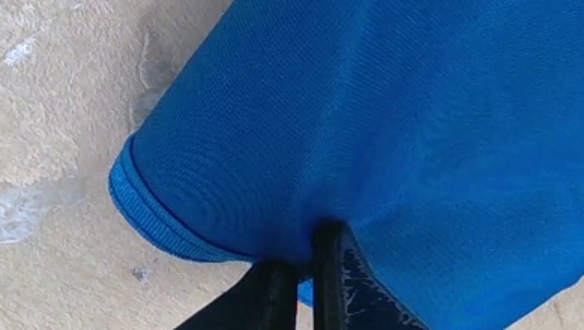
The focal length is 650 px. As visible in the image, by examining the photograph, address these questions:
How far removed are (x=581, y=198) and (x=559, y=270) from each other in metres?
0.02

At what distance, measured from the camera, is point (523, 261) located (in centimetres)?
15.2

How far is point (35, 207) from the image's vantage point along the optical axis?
0.448 feet

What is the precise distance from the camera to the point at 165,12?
0.376 feet

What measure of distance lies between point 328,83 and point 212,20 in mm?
27

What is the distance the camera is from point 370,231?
14.2cm

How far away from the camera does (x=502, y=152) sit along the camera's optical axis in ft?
0.43

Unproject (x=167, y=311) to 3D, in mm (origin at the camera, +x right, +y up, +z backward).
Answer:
(-30, -35, -161)

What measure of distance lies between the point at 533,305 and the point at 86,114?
0.396 feet

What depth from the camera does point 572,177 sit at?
13.7 cm

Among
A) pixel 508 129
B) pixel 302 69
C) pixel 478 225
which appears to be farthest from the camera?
pixel 478 225

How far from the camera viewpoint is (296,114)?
0.11 m

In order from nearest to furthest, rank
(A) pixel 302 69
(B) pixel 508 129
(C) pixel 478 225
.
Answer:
(A) pixel 302 69 → (B) pixel 508 129 → (C) pixel 478 225

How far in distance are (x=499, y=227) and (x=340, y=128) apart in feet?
0.19

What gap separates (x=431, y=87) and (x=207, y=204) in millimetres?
45

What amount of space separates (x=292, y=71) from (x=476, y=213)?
6.4 cm

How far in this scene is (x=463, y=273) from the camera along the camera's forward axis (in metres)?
0.15

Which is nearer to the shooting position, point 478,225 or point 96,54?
point 96,54

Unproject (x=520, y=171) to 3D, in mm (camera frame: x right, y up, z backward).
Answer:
(49, -1, -136)

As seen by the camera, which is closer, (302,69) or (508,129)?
(302,69)

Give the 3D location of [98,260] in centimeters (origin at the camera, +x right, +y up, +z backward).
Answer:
(-4.2, -2.1, -14.8)

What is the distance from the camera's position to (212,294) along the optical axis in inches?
6.31

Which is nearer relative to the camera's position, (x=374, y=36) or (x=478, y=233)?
(x=374, y=36)
